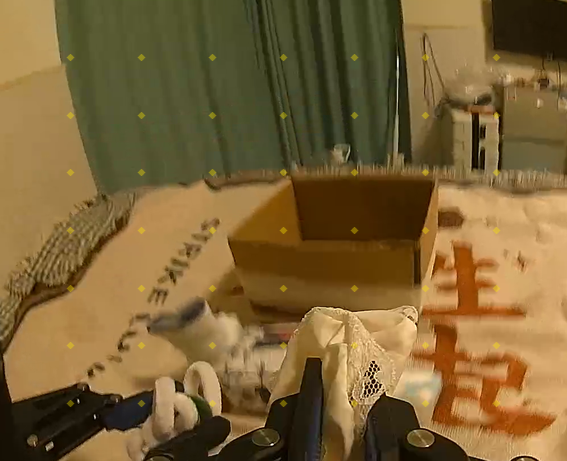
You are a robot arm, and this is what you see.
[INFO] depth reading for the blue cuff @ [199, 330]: 29.3 cm
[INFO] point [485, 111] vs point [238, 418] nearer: point [238, 418]
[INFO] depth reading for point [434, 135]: 205.5 cm
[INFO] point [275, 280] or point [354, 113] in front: point [275, 280]
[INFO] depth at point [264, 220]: 47.3 cm
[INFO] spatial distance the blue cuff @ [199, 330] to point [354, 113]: 219.4 cm
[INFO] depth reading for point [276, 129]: 243.2 cm
